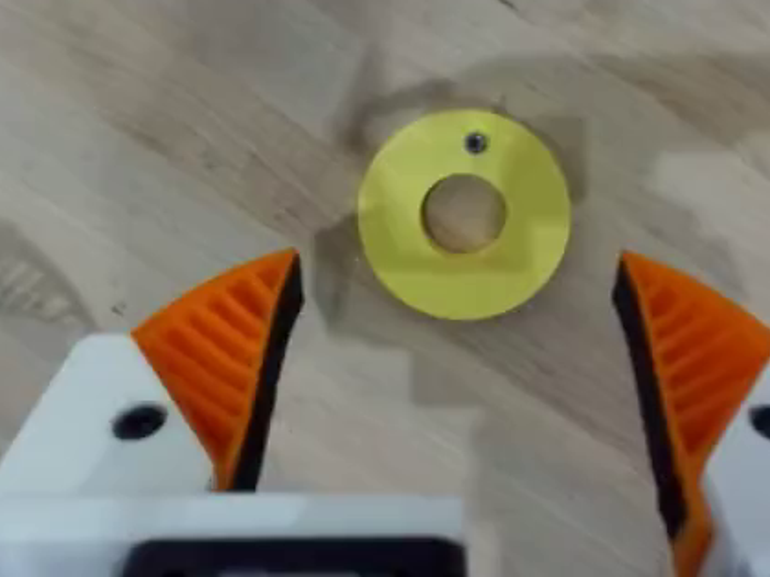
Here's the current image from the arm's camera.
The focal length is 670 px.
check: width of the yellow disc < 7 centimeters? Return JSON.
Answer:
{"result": false}
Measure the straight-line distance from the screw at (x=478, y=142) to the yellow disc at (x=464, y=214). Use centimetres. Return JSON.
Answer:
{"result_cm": 3.5}
